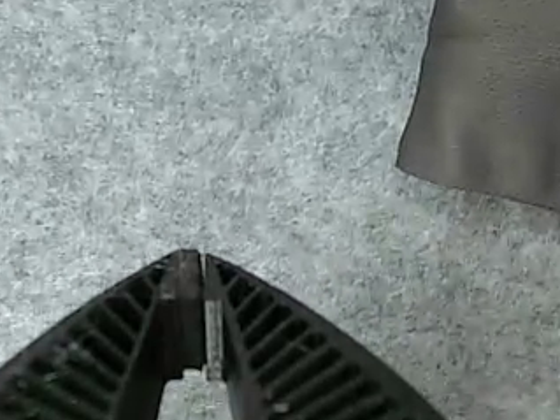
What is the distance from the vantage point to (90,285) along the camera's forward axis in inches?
9.14

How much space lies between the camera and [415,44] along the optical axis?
0.681ft

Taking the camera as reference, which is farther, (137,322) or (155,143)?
(155,143)

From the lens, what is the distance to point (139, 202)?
0.222 metres

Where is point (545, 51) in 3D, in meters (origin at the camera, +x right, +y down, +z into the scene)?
(0.068, -0.041, 0.207)

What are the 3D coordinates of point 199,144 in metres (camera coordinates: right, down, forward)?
(-0.022, -0.018, 0.215)

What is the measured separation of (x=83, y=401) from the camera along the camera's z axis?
3.86 inches

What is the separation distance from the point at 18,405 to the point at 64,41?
0.127 metres

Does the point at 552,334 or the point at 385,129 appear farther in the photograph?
the point at 552,334

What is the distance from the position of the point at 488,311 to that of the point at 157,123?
0.370 feet

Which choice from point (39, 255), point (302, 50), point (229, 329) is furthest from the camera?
point (39, 255)

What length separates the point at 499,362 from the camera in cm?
25.3

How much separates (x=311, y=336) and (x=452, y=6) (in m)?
0.119

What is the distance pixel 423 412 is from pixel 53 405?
4.3 cm

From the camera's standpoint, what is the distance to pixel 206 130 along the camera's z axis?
21.4cm

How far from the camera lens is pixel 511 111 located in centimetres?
21.1

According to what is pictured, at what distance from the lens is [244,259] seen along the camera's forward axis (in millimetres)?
232

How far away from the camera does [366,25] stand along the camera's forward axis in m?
0.204

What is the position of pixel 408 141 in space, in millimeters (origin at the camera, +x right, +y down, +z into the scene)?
(34, -18, 213)

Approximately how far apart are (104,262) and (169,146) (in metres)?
0.041

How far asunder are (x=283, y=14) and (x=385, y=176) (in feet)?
0.177

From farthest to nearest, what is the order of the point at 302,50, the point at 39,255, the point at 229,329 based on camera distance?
the point at 39,255 > the point at 302,50 > the point at 229,329

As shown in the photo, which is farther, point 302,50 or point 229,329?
point 302,50
